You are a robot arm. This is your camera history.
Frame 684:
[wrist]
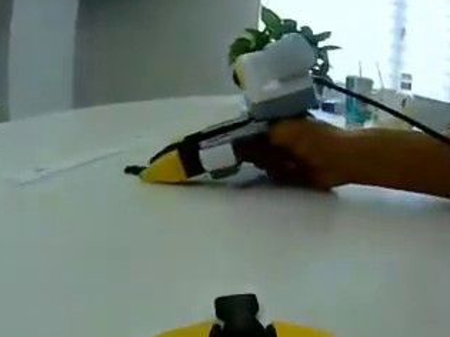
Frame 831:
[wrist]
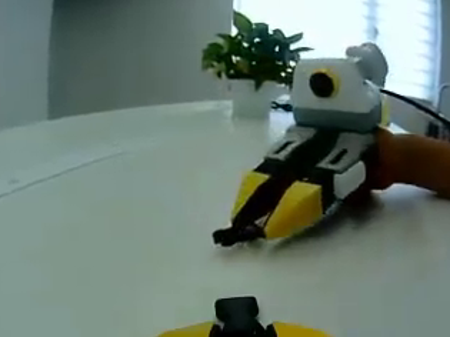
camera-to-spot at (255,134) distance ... 0.645 m
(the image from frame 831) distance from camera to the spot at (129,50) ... 2.897 m
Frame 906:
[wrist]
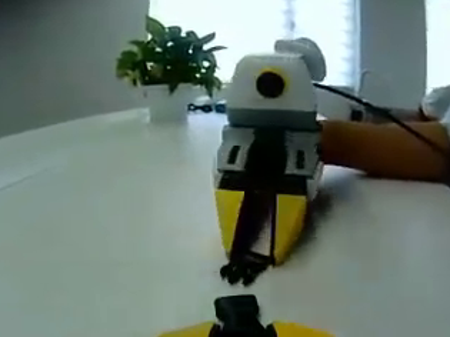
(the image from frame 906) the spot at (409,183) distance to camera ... 0.331 m
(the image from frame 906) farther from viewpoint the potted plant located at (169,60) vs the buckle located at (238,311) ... the potted plant
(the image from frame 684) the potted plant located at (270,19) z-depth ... 0.979 m
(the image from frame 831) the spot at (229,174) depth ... 0.354 m
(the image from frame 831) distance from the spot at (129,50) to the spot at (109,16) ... 0.562 m
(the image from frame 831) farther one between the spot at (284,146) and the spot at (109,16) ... the spot at (109,16)
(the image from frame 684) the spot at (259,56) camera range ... 0.254 m
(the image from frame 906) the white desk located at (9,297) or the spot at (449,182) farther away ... the spot at (449,182)
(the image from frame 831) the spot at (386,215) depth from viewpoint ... 0.250 m
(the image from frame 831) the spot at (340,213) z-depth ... 0.254 m
